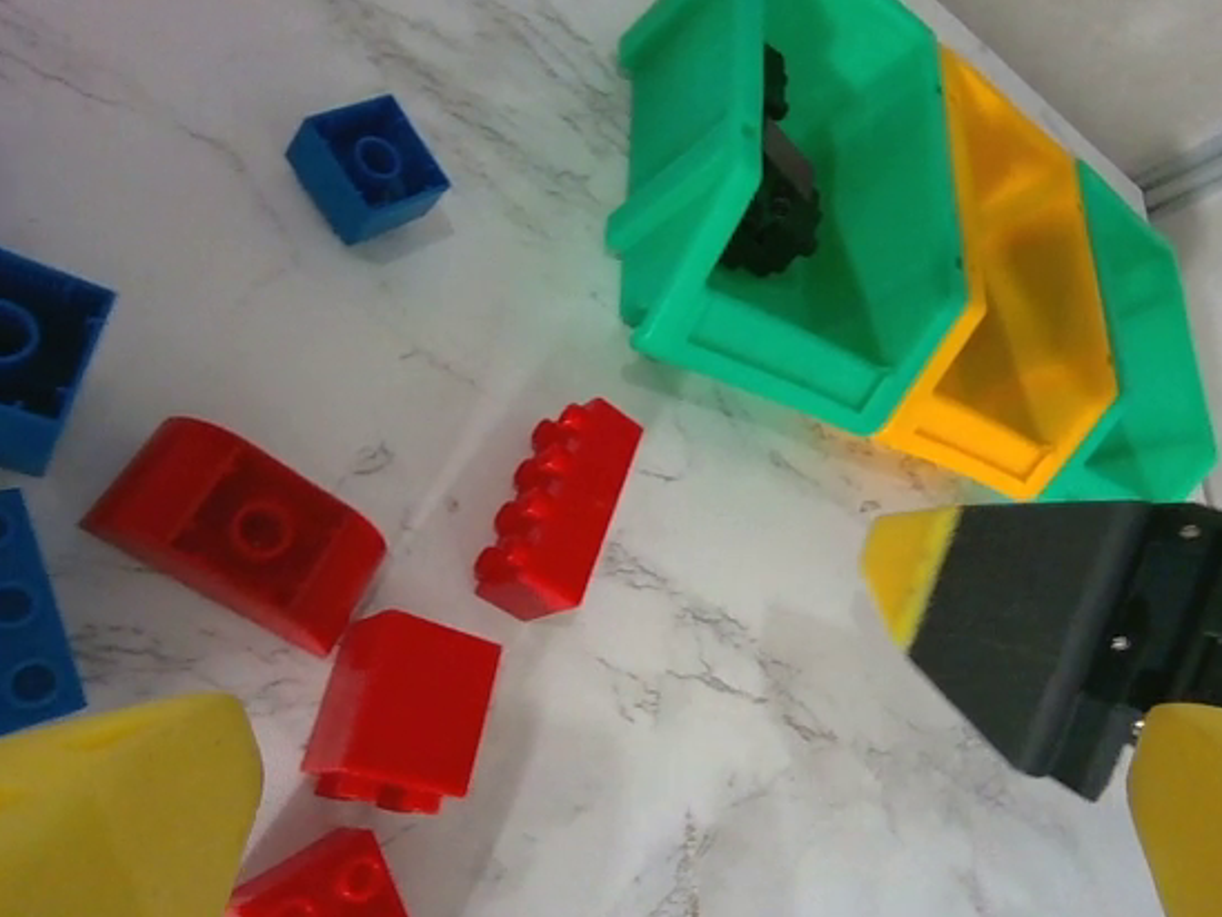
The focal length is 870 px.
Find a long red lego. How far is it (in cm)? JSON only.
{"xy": [205, 508], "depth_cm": 19.7}
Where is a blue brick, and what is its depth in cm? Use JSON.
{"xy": [359, 154], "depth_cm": 25.1}
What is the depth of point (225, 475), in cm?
20.1
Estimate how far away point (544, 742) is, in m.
0.259
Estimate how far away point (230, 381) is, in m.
0.228
